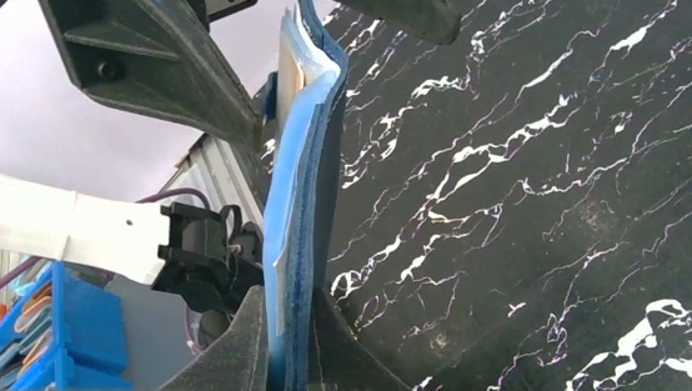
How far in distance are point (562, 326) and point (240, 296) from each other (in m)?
0.304

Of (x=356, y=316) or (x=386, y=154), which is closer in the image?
(x=356, y=316)

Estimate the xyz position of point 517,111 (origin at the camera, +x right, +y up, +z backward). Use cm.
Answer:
(15.5, 7.5, -51.3)

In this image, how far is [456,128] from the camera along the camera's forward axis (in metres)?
0.546

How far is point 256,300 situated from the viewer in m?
0.124

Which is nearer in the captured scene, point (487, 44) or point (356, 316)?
point (356, 316)

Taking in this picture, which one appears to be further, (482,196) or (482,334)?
(482,196)

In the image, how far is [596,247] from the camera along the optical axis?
16.35 inches

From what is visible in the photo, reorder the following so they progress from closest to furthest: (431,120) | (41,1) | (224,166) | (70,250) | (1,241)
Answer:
(41,1) → (1,241) → (70,250) → (431,120) → (224,166)

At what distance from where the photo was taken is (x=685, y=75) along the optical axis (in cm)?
43.7

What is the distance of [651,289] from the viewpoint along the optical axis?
382mm

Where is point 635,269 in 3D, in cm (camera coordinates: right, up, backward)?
(20.1, -5.2, -39.3)

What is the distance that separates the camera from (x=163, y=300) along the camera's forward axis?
71.0 centimetres

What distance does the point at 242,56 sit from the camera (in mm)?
772

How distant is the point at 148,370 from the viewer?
0.664m

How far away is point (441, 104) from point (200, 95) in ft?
1.419

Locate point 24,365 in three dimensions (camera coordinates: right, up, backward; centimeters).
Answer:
(-40.9, -21.6, -64.1)

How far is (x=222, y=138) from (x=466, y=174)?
14.69 inches

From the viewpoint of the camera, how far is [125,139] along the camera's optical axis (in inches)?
30.46

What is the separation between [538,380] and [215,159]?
1.803ft

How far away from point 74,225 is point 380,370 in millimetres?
434

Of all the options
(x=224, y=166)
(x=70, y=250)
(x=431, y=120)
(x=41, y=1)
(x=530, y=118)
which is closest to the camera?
(x=41, y=1)

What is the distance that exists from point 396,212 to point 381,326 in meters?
0.115
